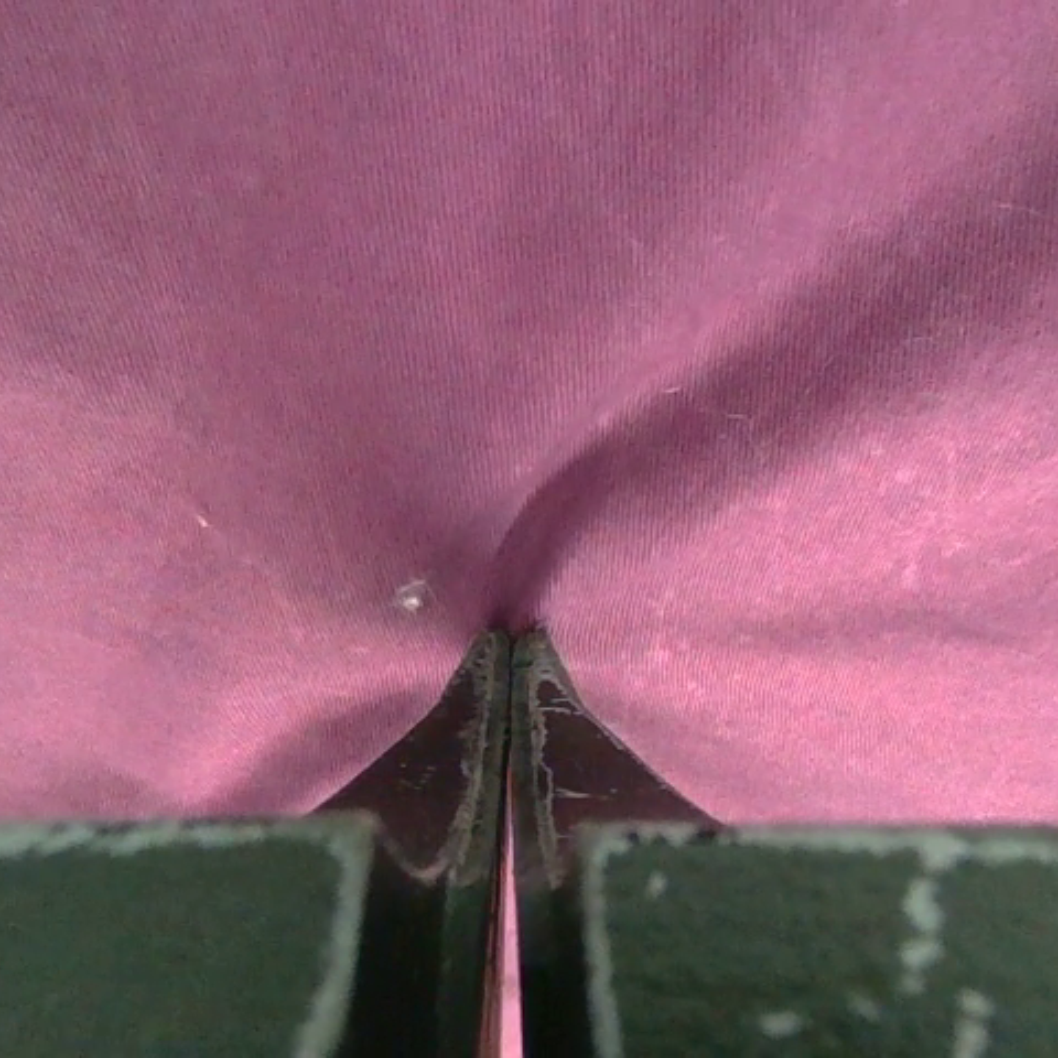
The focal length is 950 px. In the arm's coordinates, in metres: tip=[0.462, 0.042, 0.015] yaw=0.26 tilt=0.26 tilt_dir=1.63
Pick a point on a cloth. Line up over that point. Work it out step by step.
Cloth: pixel (195, 347)
Going straight down, the gripper lands at: (510, 646)
Gap right in the image ≈ -0.037 m
Gap up in the image ≈ 0.054 m
Image right, in the arm's axes = (cos(yaw), sin(yaw)) = (cos(0.26), sin(0.26)) = (0.966, 0.257)
Image up, in the arm's axes = (-sin(yaw), cos(yaw)) = (-0.257, 0.966)
Move = gap right × image right + gap up × image up = -0.037 × (0.966, 0.257) + 0.054 × (-0.257, 0.966) = (-0.050, 0.043) m
New position = tip + move = (0.462, 0.042) + (-0.050, 0.043) = (0.412, 0.085) m
Length of the move = √((-0.050)² + 0.043²) = 0.066 m
Lined up before moving (within 0.02 m)? 0.066 ≥ 0.02, so no
